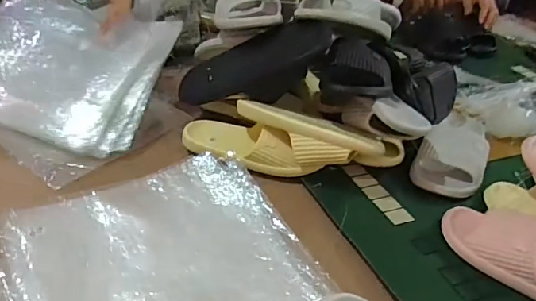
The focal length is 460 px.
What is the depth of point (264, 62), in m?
0.745
